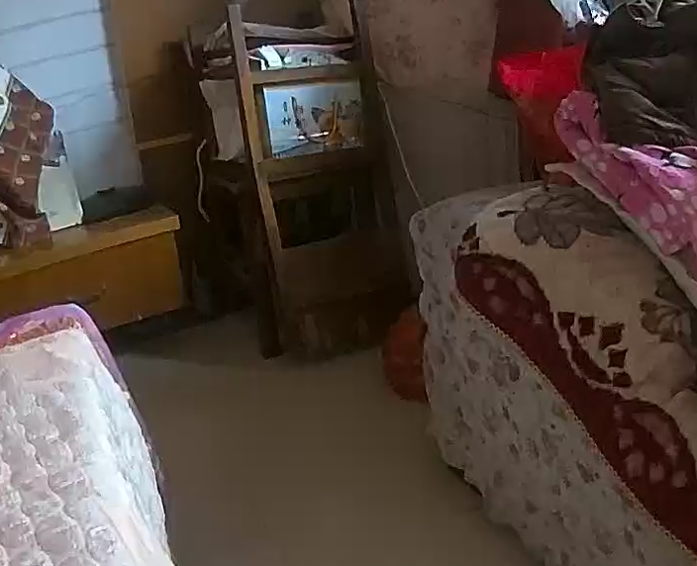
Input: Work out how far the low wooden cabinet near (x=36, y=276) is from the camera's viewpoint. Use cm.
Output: 139.8 cm
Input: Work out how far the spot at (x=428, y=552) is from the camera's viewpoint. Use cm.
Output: 89.5 cm
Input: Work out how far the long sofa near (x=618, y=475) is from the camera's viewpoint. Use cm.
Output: 56.3 cm
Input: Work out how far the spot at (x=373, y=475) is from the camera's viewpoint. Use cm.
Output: 109.5 cm
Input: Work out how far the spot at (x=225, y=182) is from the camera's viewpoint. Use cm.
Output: 157.3 cm
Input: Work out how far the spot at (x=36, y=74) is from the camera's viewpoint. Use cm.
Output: 154.9 cm
